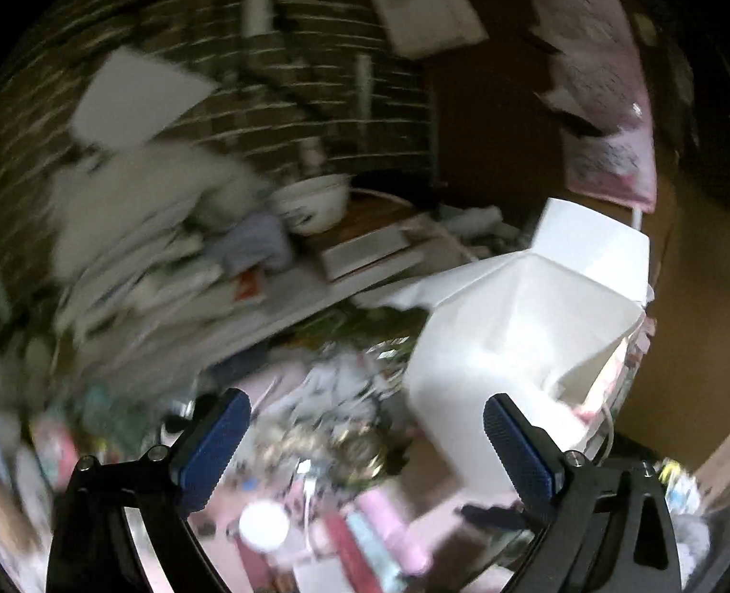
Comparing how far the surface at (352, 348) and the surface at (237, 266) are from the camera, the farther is the surface at (352, 348).
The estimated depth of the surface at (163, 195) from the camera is 0.333 m.
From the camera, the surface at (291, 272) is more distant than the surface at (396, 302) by 0.118 m.
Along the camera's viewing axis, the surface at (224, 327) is 0.303 m out.
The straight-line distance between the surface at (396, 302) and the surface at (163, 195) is 0.359 m.
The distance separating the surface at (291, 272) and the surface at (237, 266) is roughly 0.083 m.
